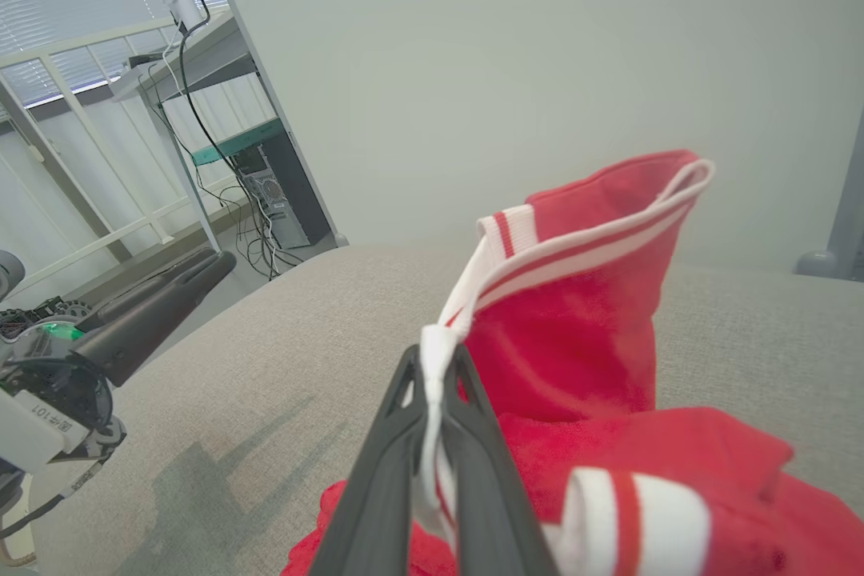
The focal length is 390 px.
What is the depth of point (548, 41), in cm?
53.3
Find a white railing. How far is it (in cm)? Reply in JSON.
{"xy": [138, 222], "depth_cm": 192.1}
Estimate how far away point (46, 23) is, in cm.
157.6
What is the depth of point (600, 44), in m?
0.50
